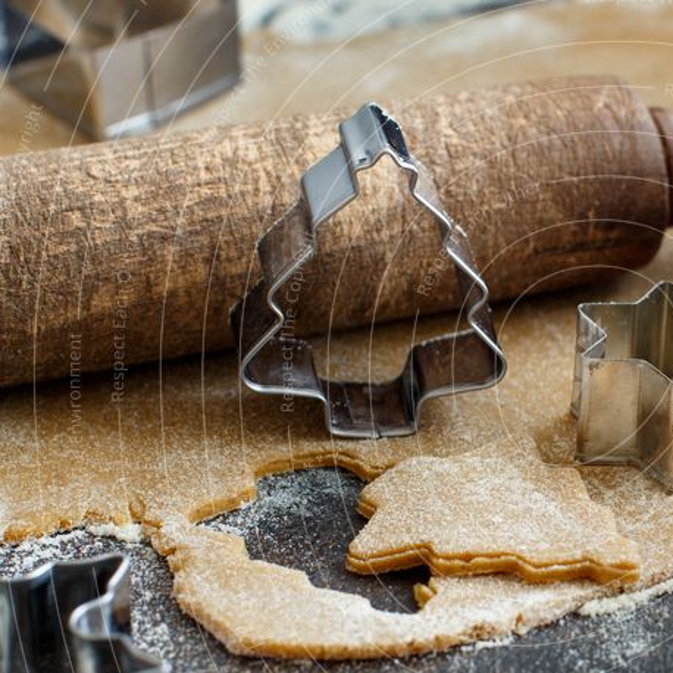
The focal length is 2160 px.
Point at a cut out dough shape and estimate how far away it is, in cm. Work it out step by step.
Location: (491, 519)
Edge pixels: (359, 507), (635, 545)
Size in the image = √((635 − 359)² + (545 − 507)²) = 279 px
Actual size ≈ 5.7 cm
Distance from the camera = focal length × actual size ÷ size in the image = 2160 × 5.7 ÷ 279 = 44.1 cm
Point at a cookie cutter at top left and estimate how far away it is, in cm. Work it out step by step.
Location: (299, 247)
Edge pixels: (340, 124), (384, 435)
Size in the image = √((384 − 340)² + (435 − 124)²) = 314 px
Actual size ≈ 7.0 cm
Distance from the camera = focal length × actual size ÷ size in the image = 2160 × 7.0 ÷ 314 = 48.2 cm
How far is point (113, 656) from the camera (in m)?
0.40
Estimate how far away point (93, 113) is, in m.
0.61
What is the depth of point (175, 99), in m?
0.63
